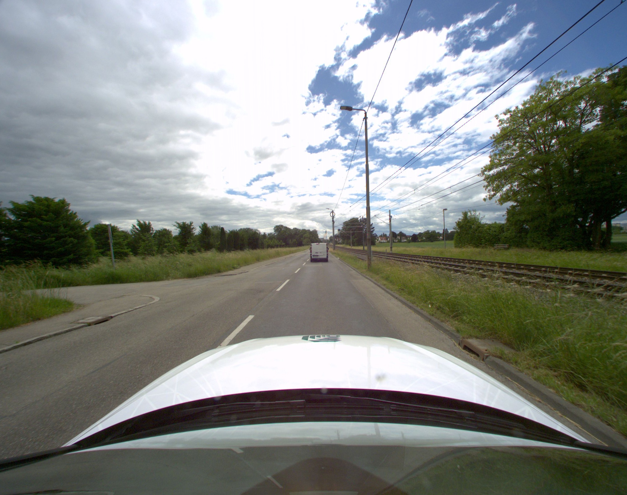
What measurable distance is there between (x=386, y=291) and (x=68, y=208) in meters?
18.6

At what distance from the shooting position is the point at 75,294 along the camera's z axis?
8846 millimetres

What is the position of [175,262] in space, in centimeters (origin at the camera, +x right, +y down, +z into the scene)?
(-1005, 112, 1660)

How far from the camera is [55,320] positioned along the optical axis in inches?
228

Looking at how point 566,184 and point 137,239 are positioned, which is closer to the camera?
point 566,184

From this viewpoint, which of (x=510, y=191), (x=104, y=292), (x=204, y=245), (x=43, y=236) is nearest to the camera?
(x=104, y=292)

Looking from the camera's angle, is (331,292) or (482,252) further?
(482,252)

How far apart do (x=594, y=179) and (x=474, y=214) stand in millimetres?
17052

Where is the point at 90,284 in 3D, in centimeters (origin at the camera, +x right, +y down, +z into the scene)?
(-1047, 176, 1079)

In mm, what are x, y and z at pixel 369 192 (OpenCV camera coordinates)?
(2846, -2940, 13030)

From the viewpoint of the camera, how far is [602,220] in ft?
67.0

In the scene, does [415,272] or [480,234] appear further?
[480,234]

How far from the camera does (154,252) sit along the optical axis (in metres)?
20.9

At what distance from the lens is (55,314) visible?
6.05 meters

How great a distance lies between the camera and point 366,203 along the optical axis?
13.1 m

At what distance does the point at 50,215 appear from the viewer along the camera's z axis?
42.9ft

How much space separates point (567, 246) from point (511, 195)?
7.63 meters

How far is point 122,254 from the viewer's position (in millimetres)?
19082

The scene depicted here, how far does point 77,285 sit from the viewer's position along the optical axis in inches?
413

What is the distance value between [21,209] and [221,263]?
10355mm

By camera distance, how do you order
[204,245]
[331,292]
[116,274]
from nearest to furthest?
[331,292] < [116,274] < [204,245]

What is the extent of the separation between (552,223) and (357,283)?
74.7ft

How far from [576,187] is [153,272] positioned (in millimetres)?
31672
